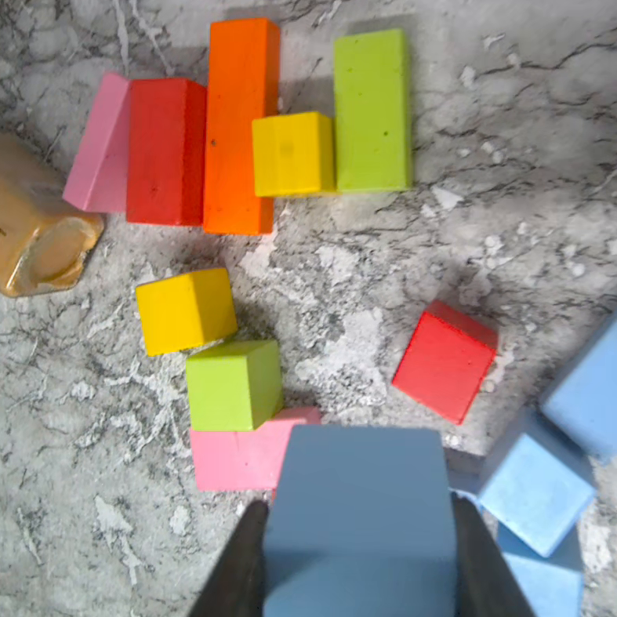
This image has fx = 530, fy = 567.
Query: In OpenGL-style texture coordinates with v = 0 at the bottom of the image, which has the greater v, the red cube @ 451,351 or the pink block @ 95,191?
Result: the pink block
Query: Asked to hand over the right-hand one of the two as seen in the picture, which would you give, the blue cube @ 361,547 or the pink block @ 95,191?
Result: the blue cube
Query: From the camera's view, is the claim 'the pink block @ 95,191 is not right of the red cube @ 451,351' mistaken?
Result: no
